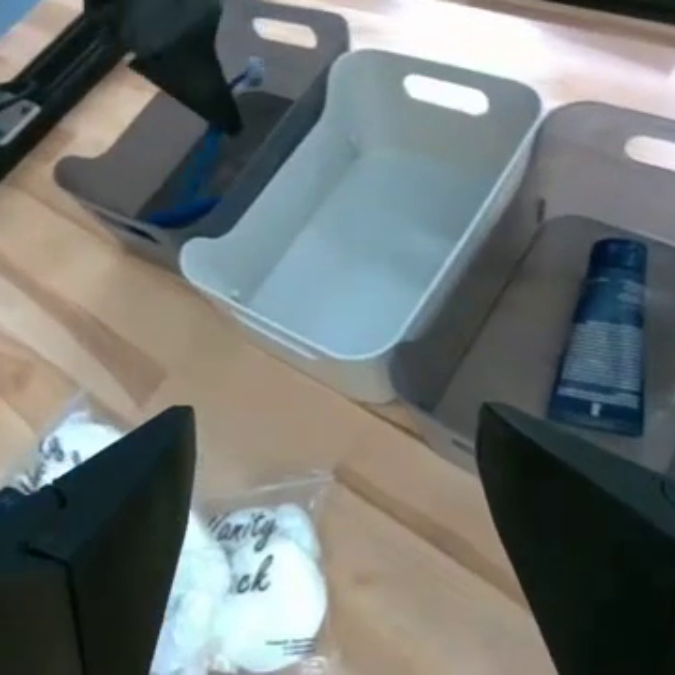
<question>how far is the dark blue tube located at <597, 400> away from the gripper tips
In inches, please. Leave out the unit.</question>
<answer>10.0</answer>
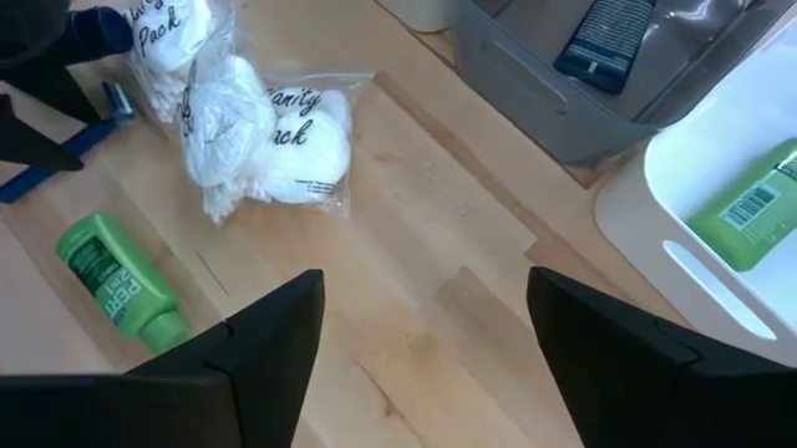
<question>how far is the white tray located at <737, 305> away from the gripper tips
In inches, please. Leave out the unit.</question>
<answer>6.1</answer>
